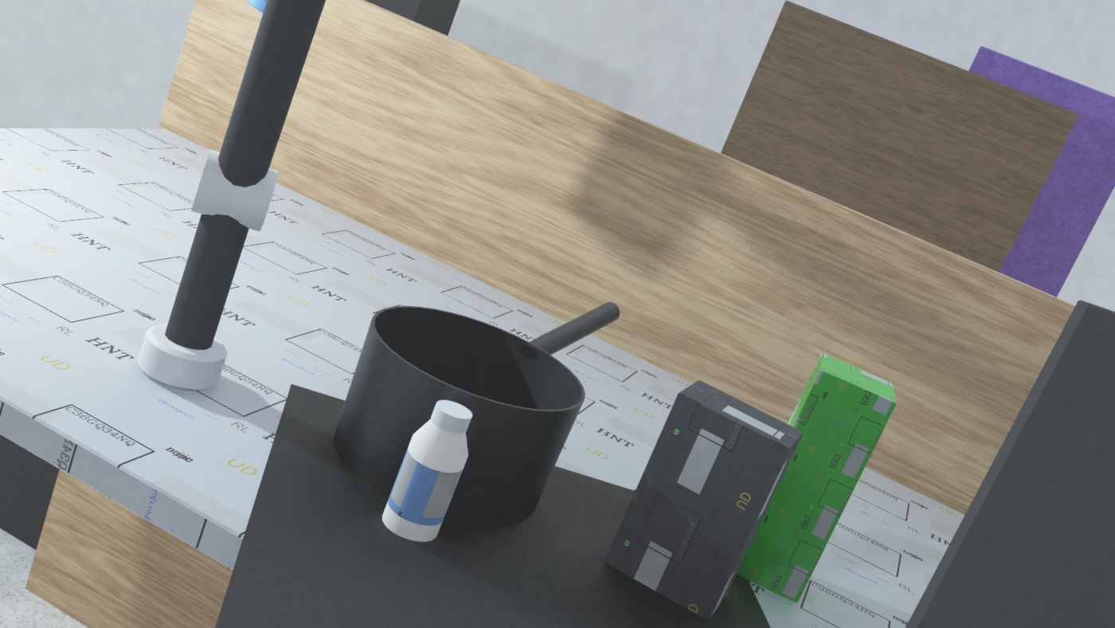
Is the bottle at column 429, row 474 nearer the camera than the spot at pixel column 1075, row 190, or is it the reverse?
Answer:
The bottle at column 429, row 474
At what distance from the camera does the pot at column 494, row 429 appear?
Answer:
96.5 cm
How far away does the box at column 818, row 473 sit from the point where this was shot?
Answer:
106.8 cm
